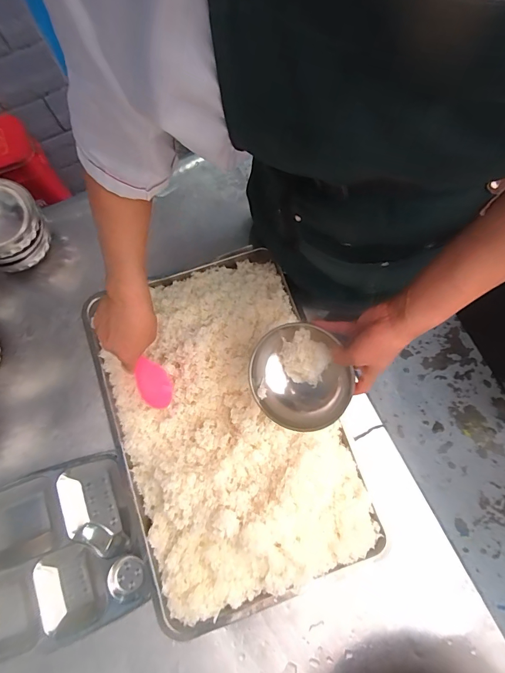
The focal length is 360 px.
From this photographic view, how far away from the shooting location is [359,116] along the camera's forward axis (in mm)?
203

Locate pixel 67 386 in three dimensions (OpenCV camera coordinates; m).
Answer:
(-0.353, 0.096, 0.686)

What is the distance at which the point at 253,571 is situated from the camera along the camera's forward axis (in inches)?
22.25

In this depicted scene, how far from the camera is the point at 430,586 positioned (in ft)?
2.002

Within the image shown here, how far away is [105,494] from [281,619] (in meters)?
0.366

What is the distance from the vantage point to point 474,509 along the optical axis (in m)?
1.229

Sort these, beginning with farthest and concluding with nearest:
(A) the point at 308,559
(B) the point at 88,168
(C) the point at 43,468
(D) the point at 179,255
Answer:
(D) the point at 179,255
(C) the point at 43,468
(A) the point at 308,559
(B) the point at 88,168

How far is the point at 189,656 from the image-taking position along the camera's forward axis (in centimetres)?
58.9

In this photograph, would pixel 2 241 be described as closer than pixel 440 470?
Yes

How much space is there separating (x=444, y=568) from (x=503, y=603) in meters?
0.857

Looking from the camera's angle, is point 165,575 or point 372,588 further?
point 372,588

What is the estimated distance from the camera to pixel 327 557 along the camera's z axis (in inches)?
22.68

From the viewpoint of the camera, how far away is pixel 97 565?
586mm

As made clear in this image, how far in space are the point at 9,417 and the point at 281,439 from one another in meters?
0.510

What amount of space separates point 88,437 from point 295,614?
0.470m

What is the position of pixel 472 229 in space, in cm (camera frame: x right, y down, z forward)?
(22.2, -10.7, 36.2)

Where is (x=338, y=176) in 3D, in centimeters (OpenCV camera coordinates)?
(6.2, -11.5, 26.0)

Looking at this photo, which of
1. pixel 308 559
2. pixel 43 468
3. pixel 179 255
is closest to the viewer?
pixel 308 559

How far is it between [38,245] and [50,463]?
396 mm

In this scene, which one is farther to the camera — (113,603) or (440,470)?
(440,470)

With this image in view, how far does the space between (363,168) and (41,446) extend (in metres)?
0.682

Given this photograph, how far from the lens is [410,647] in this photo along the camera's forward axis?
1.945 feet

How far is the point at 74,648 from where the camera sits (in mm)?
586
